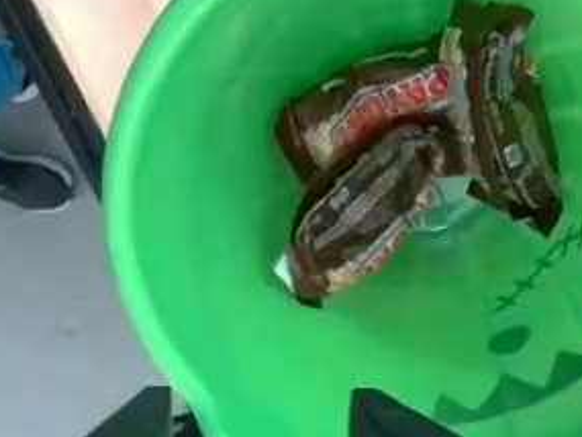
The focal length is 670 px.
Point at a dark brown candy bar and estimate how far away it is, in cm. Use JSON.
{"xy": [370, 195], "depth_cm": 26.2}
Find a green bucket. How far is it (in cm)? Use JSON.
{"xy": [560, 340], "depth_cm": 21.4}
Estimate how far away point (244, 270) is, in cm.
24.9
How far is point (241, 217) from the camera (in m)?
0.252
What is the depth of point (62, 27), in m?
0.311
